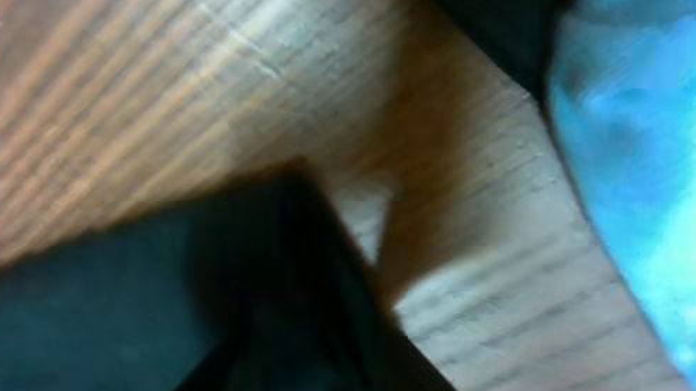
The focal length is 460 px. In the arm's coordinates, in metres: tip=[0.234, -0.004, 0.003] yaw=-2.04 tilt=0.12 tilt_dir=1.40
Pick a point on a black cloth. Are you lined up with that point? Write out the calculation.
Black cloth: pixel (35, 339)
Where the gripper would land: (318, 313)
Offset right in the image ~ -0.077 m
Offset up in the image ~ -0.020 m
Image right, in the arm's axes = (cos(yaw), sin(yaw)) = (cos(-2.04), sin(-2.04)) = (-0.452, -0.892)
Image up, in the arm's axes = (-sin(yaw), cos(yaw)) = (0.892, -0.452)
Move = offset right * image right + offset up * image up = -0.077 * (-0.452, -0.892) + (-0.020) * (0.892, -0.452) = (0.017, 0.078) m
New position = tip + move = (0.234, -0.004) + (0.017, 0.078) = (0.251, 0.074) m
Distance to move = sqrt(0.017**2 + 0.078**2) = 0.080 m
Lined up (within 0.02 m)? 0.080 >= 0.02, so no
